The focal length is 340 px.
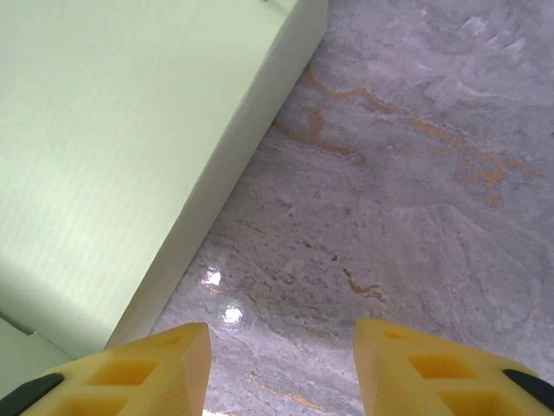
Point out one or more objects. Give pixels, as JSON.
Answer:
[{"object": "paper box", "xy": [131, 146]}]

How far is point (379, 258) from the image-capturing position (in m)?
0.103

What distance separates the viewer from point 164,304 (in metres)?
0.118

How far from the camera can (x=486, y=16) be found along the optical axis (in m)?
0.087

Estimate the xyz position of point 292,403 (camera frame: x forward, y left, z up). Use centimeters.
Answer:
(11.8, -0.5, -6.8)

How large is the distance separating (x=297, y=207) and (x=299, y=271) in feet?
0.068

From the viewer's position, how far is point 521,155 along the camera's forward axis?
91 millimetres

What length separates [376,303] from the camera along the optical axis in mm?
106

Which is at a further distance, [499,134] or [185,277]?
[185,277]

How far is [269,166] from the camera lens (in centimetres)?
10.3

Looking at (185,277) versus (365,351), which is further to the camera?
(185,277)

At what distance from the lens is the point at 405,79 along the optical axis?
93 millimetres

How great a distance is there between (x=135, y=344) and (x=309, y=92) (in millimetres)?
80

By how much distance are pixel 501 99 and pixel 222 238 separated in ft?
0.295

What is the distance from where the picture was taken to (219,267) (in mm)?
113

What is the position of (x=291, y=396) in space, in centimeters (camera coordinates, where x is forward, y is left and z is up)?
(11.7, -0.5, -6.6)

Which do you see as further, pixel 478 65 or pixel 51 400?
pixel 478 65

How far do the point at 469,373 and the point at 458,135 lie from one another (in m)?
0.061
